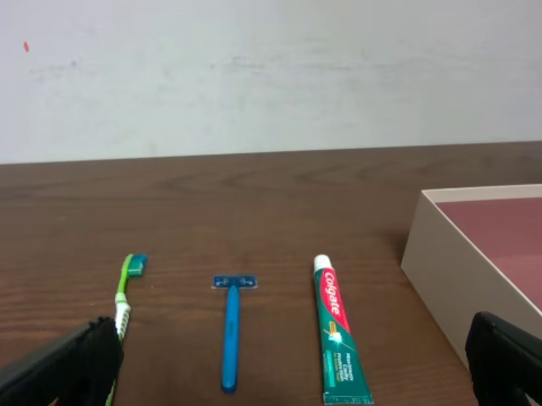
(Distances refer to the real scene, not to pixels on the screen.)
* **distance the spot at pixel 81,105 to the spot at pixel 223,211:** 26.3 cm
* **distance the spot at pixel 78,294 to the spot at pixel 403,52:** 55.9 cm
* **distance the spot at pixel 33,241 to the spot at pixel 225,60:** 33.9 cm
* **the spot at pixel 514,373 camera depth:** 7.4 cm
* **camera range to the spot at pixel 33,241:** 40.3 cm
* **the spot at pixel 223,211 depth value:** 46.3 cm
